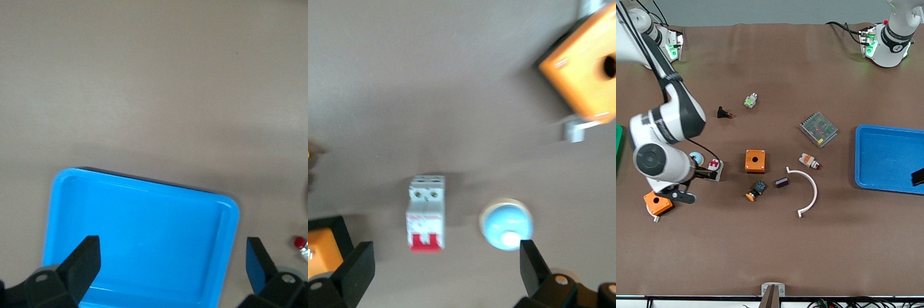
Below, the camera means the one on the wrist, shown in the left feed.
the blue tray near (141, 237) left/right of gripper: left
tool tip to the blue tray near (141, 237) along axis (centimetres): 30
